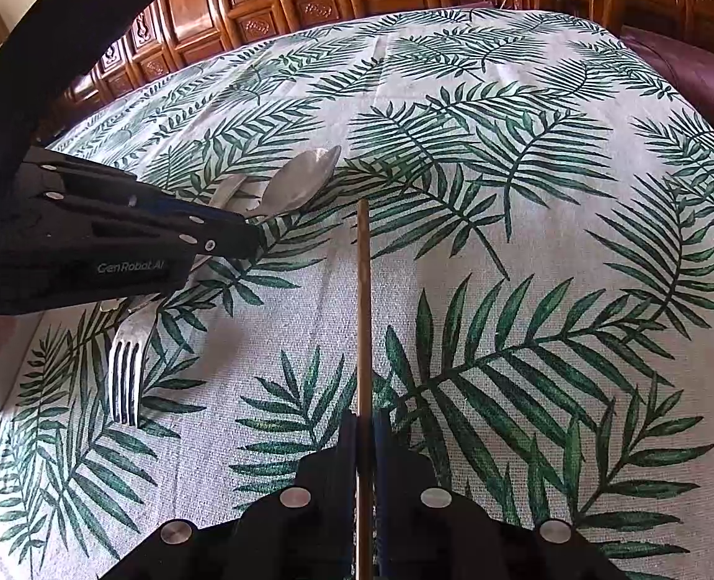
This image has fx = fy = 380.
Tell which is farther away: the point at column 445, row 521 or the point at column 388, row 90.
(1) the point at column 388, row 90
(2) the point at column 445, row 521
1
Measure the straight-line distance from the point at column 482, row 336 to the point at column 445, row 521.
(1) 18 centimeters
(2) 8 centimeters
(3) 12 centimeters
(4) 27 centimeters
2
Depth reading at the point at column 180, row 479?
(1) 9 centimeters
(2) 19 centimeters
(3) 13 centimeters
3
